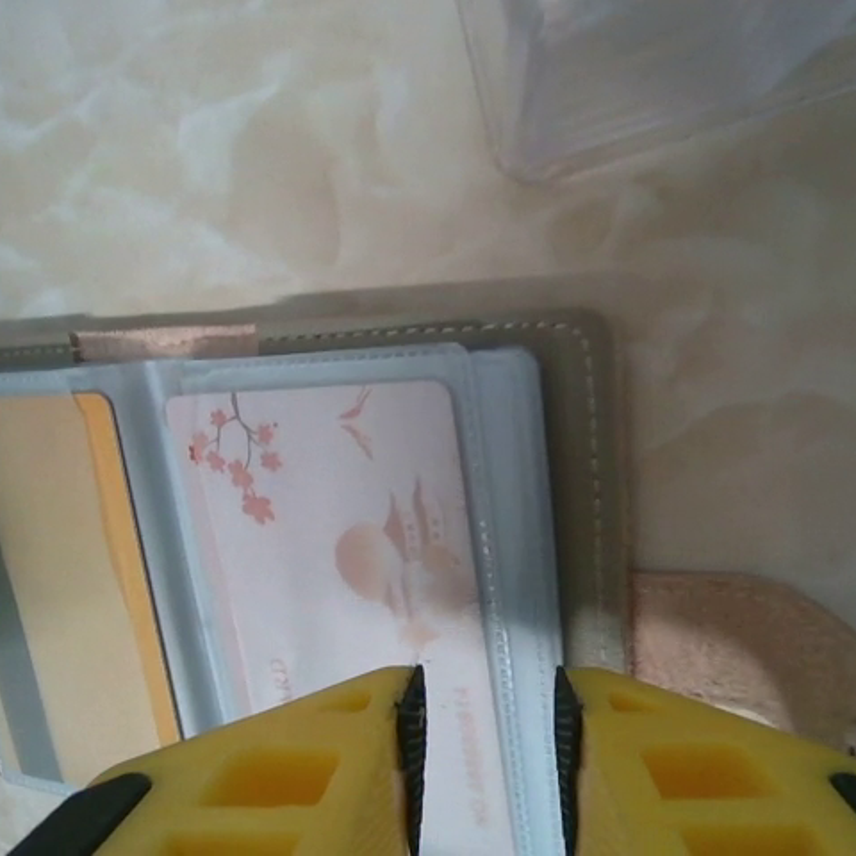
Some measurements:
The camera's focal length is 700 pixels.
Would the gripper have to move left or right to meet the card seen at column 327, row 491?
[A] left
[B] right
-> [A]
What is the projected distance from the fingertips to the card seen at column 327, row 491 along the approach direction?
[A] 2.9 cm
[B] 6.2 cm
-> [A]
